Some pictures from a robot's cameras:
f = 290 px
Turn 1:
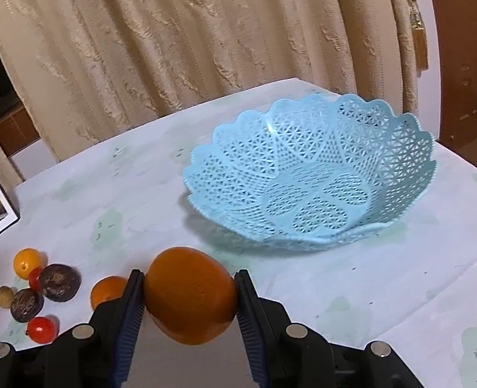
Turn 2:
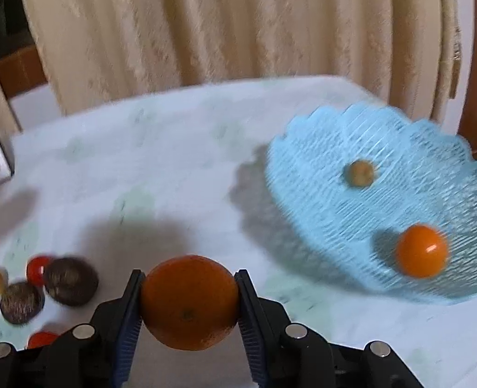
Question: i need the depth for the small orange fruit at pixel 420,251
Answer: 162 millimeters.

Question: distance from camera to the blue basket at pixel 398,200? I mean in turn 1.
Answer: 203 millimeters.

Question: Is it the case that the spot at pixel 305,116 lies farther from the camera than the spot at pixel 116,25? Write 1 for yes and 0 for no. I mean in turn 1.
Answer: 0

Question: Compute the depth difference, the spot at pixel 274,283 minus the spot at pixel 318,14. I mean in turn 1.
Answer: -491 millimeters.

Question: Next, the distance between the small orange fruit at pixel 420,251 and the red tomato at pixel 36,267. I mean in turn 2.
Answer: 285 millimeters.

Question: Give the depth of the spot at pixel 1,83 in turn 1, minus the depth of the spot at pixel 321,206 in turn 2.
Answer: 981 millimeters.

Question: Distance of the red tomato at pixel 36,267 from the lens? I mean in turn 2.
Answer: 178 millimeters.

